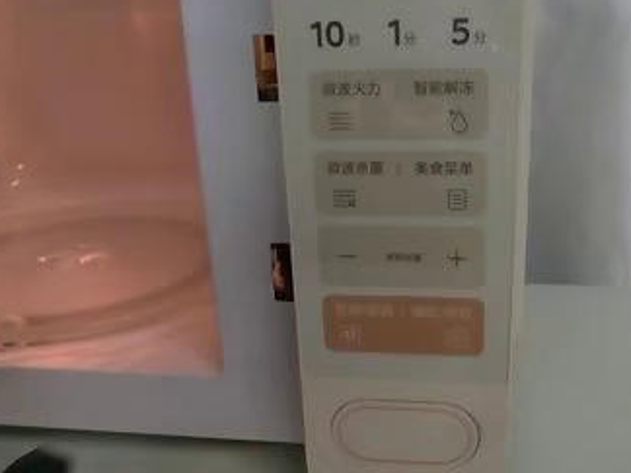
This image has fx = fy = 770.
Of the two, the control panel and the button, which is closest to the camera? the control panel
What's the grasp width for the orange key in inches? ~0.9 inches
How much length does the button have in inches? ~2.3 inches
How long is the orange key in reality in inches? ~2.3 inches
